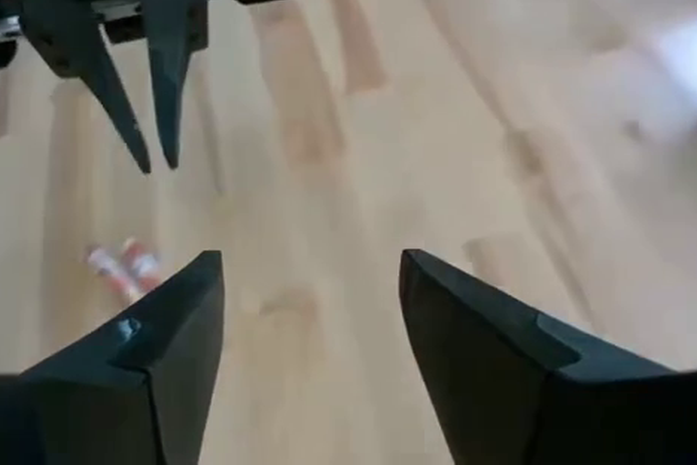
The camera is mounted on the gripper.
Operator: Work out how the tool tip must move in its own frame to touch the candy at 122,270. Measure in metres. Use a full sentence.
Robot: Measured from the fingertips in the tool frame, the candy at 122,270 lies 0.106 metres left, 0.090 metres down and 0.161 metres forward.
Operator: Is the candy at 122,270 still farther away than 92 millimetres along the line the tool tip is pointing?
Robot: Yep.
